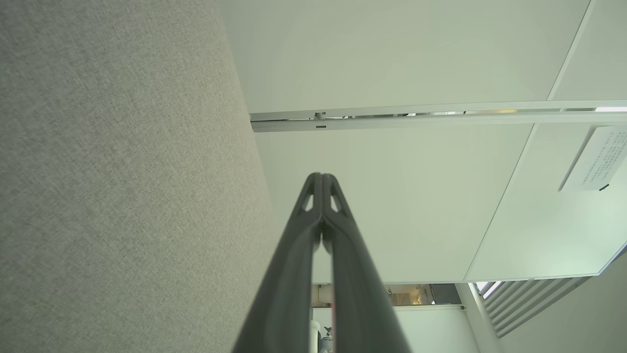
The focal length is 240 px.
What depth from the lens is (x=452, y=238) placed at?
1.096 m

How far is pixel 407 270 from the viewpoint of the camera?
4.121 ft

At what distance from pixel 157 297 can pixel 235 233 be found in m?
0.152

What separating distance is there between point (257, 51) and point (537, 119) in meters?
0.894

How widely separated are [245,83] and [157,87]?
23.48 inches

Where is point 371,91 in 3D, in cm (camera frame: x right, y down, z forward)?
(18.2, -24.0, 74.8)

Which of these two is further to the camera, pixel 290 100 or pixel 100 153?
pixel 290 100

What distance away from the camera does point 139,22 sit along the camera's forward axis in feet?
0.595

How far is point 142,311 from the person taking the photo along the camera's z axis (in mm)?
184

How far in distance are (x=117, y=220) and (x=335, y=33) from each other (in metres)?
0.677

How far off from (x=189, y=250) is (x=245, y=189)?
0.532ft

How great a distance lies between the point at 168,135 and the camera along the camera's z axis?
0.214 metres

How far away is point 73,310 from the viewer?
0.134 meters

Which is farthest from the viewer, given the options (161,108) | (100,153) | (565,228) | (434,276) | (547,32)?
(434,276)

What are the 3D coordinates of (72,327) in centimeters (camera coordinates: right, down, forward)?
(-14.8, 9.8, 13.3)

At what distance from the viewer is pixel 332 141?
868 millimetres

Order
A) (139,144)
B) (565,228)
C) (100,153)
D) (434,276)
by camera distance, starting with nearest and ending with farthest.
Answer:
(100,153)
(139,144)
(565,228)
(434,276)

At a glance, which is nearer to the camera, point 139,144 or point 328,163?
point 139,144

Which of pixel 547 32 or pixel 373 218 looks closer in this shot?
pixel 547 32

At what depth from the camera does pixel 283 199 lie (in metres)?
1.035

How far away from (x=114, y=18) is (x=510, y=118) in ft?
3.150

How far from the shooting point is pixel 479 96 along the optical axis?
28.21 inches

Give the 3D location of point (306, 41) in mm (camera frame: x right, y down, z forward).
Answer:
(-21, -363, 678)
